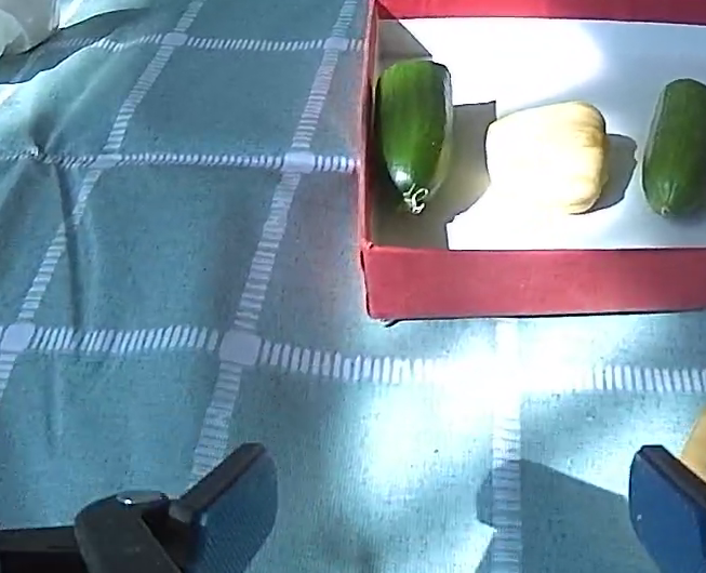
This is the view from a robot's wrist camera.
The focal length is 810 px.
The nearer to the camera, of the checked tablecloth at pixel (135, 183) and pixel (22, 100), is the checked tablecloth at pixel (135, 183).
The distance from the camera to pixel (384, 506) is 23 centimetres.
Measured point to point, pixel (384, 506) and the checked tablecloth at pixel (135, 183) are 18 centimetres apart.
The distance separating pixel (576, 121) and pixel (22, 100) is roughly 28 centimetres.
Between pixel (262, 116) and pixel (403, 306), the one more in the foreground is pixel (403, 306).
Looking at pixel (661, 16) and pixel (576, 121), the one further back is pixel (661, 16).
The camera's distance to pixel (142, 308) comes out to 28 centimetres.
